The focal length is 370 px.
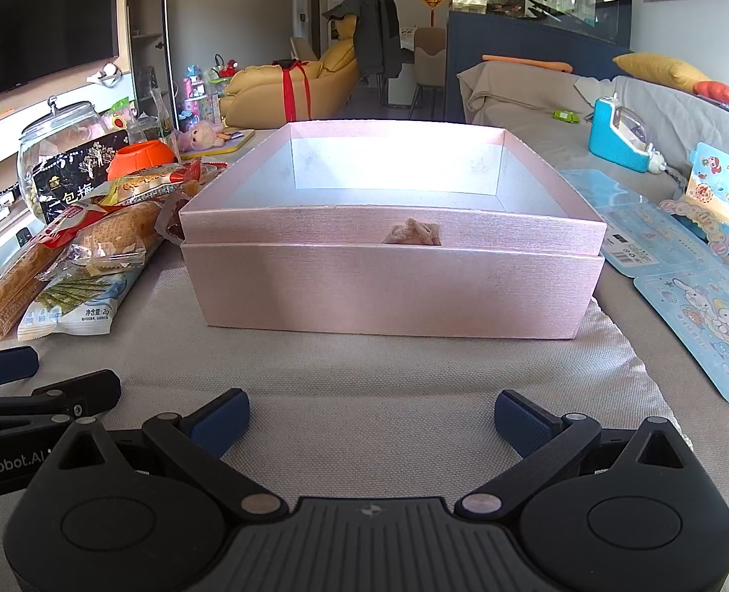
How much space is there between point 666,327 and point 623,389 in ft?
0.808

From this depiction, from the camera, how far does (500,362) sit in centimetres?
16.3

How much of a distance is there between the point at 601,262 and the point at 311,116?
1.839 metres

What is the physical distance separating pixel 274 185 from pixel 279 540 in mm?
244

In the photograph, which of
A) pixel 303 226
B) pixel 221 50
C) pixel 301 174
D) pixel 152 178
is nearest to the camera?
pixel 303 226

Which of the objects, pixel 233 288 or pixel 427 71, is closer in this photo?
pixel 233 288

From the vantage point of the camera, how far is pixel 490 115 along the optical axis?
1246 millimetres

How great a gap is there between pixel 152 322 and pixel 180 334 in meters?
0.025

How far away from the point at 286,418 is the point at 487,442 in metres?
0.080

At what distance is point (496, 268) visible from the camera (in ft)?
0.497

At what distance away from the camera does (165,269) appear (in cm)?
23.6

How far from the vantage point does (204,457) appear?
0.221 feet

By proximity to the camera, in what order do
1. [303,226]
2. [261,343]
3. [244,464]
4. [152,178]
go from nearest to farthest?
1. [244,464]
2. [303,226]
3. [261,343]
4. [152,178]

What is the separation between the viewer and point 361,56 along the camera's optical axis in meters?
1.562

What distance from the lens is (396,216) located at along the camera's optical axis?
145 mm

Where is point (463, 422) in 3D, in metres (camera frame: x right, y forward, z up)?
(0.040, 0.140, -0.050)

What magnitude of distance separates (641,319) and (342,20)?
1.886 metres

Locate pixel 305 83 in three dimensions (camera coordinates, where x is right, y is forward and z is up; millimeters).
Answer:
(-286, 1582, 1023)

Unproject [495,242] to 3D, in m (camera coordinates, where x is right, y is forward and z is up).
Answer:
(0.054, 0.146, 0.022)

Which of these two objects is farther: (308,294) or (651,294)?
(651,294)

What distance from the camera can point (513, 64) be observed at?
4.325ft

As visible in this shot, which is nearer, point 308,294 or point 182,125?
point 308,294

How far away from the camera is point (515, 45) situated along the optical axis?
1.381 m
